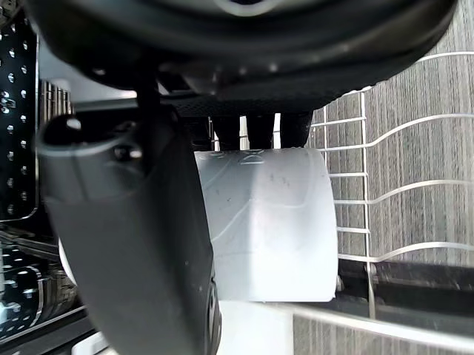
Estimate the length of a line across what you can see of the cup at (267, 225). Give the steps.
True size ≈ 6.5 cm
Edge pixels: (264, 149), (271, 301)
Apparent size = √((271 - 264)² + (301 - 149)²) = 152 px
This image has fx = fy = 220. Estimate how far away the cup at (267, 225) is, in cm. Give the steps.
Depth = focal length × true size / apparent size = 220 × 6.5 / 152 = 9.4 cm
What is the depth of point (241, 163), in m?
0.100
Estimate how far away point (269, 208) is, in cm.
8.9
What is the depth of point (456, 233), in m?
0.473
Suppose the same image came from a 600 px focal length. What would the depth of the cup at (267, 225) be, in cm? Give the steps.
Depth = focal length × true size / apparent size = 600 × 6.5 / 152 = 25.7 cm
